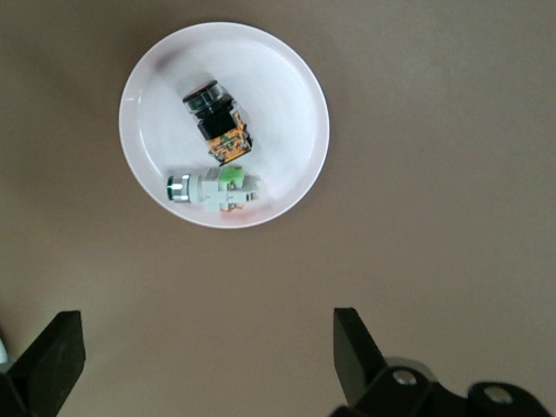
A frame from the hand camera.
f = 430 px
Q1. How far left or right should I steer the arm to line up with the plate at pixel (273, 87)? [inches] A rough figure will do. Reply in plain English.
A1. Centering the tool tip on the plate at pixel (273, 87) calls for a sideways translation of 2 in right.

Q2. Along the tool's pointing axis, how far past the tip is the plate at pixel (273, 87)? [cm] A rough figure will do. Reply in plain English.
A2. Looking down the gripper's axis, the fingertips are behind the plate at pixel (273, 87) by 21 cm.

